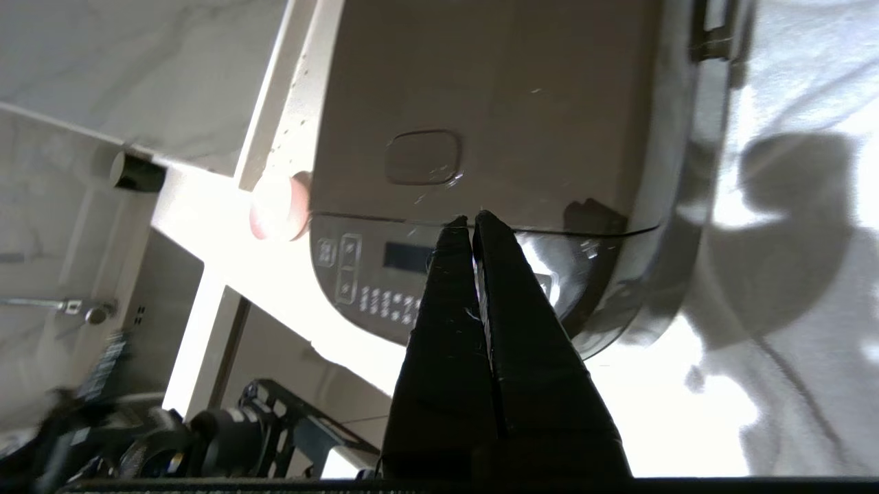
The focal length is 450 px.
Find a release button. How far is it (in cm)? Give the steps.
Pixel: (422, 158)
Opposite edges: (424, 130), (424, 186)
Apparent span = 186 - 130 = 56 px
Real span: about 3.5 cm
Distance = focal length * real span / apparent span = 450 * 3.5 / 56 = 28.1 cm
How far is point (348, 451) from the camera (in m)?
0.506
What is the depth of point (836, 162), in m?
0.292
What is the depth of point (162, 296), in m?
1.172
